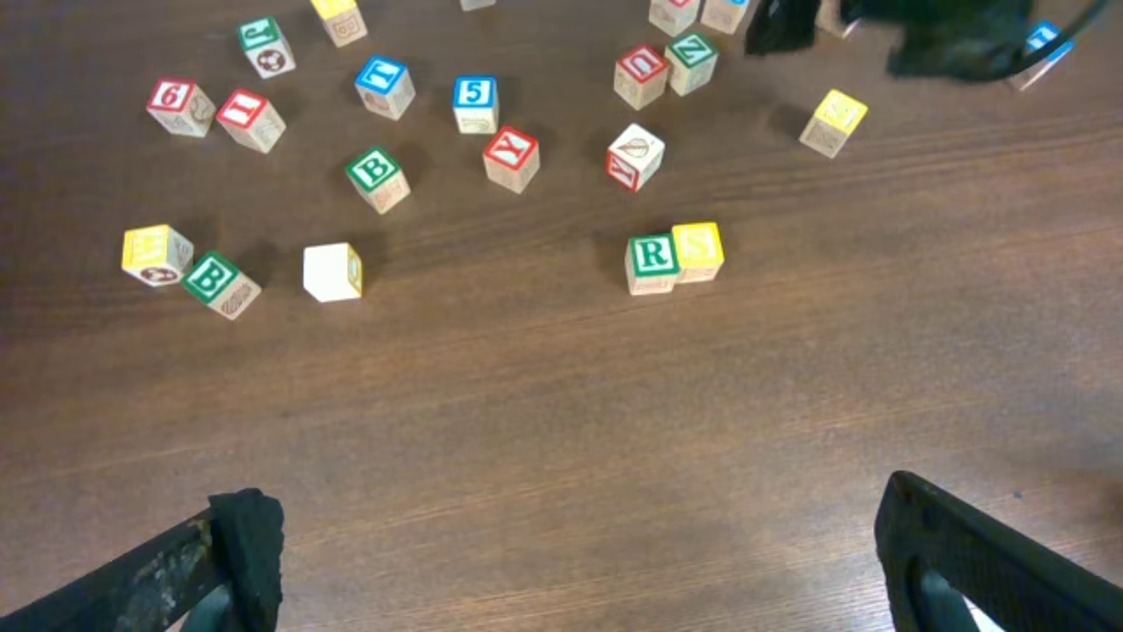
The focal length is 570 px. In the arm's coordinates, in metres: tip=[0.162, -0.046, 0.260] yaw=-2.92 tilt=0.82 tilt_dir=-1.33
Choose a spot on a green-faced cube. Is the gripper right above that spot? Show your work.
Green-faced cube: pixel (376, 174)
Going straight down, the gripper lands at: (566, 527)
Gap right in the picture: about -0.136 m
Gap up in the picture: about 0.233 m
Picture right, in the arm's axes = (cos(yaw), sin(yaw)) = (cos(-2.92), sin(-2.92)) = (-0.976, -0.220)
Picture up, in the arm's axes = (-sin(yaw), cos(yaw)) = (0.220, -0.976)
Move = gap right * picture right + gap up * picture up = -0.136 * (-0.976, -0.220) + 0.233 * (0.220, -0.976) = (0.184, -0.197) m
Target = tip + move = (0.162, -0.046) + (0.184, -0.197) = (0.346, -0.243) m
Distance to move = sqrt(0.184^2 + (-0.197)^2) = 0.270 m
Lined up (within 0.02 m)? 0.270 >= 0.02, so no
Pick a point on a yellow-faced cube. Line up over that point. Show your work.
Yellow-faced cube: pixel (158, 251)
Going straight down, the gripper lands at: (566, 527)
Gap right in the picture: about -0.279 m
Gap up in the picture: about 0.172 m
Picture right, in the arm's axes = (cos(yaw), sin(yaw)) = (cos(-2.92), sin(-2.92)) = (-0.976, -0.220)
Picture up, in the arm's axes = (-sin(yaw), cos(yaw)) = (0.220, -0.976)
Move = gap right * picture right + gap up * picture up = -0.279 * (-0.976, -0.220) + 0.172 * (0.220, -0.976) = (0.310, -0.106) m
Target = tip + move = (0.162, -0.046) + (0.310, -0.106) = (0.472, -0.152) m
Distance to move = sqrt(0.310^2 + (-0.106)^2) = 0.328 m
Lined up already (within 0.02 m)? 0.328 >= 0.02, so no
